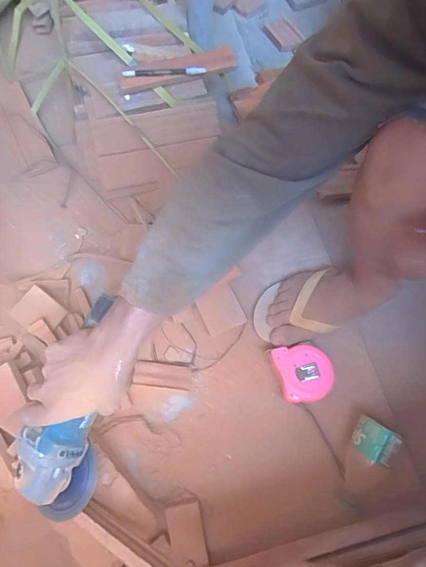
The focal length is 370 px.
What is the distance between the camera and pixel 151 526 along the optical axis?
1.552 feet

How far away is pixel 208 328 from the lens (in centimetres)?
61.4

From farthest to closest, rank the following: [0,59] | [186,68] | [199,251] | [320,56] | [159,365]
[0,59] → [186,68] → [159,365] → [199,251] → [320,56]

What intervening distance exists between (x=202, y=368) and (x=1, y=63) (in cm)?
75.8

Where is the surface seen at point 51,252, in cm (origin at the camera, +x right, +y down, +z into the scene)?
(-29.1, -5.5, 64.7)

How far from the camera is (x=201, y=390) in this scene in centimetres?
58.3

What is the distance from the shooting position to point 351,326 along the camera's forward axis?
0.62 meters

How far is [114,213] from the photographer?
0.68 metres

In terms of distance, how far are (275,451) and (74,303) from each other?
0.39 metres

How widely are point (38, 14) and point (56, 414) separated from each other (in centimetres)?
88.0

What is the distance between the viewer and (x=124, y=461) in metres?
0.54

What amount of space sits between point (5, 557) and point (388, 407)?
576 millimetres

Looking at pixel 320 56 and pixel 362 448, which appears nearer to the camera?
pixel 320 56

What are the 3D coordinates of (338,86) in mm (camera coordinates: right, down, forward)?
(86, -136, 254)

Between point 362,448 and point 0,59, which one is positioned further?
point 0,59

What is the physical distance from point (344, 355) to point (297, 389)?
4.44 inches

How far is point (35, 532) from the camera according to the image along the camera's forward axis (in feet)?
1.63

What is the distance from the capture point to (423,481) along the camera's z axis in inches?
20.84

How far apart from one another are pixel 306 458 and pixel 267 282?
28.3cm

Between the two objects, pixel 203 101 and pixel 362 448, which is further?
pixel 203 101

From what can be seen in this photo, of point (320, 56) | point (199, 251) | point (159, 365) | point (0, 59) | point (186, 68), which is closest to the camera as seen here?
point (320, 56)

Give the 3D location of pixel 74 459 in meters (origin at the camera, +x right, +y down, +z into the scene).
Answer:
(-0.158, 0.201, 0.417)

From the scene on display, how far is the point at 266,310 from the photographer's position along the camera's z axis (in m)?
0.62
